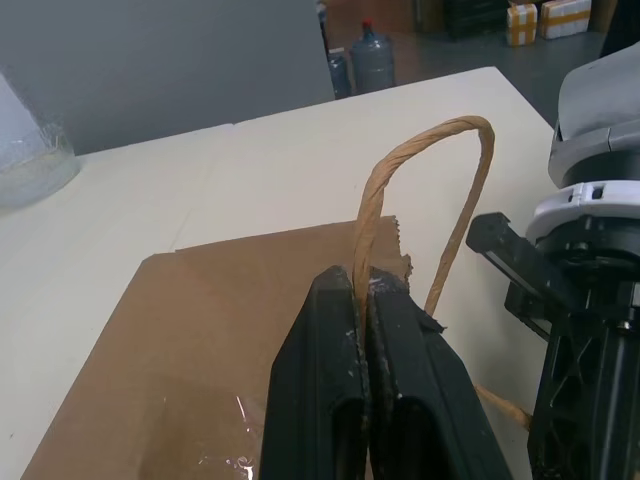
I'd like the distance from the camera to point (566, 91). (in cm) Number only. 17.5
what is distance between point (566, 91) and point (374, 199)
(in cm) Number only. 15.0
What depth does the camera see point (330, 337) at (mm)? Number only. 66
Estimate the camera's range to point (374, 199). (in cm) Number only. 8.1
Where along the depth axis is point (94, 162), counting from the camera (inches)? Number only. 25.2
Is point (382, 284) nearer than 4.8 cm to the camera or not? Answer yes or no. No.
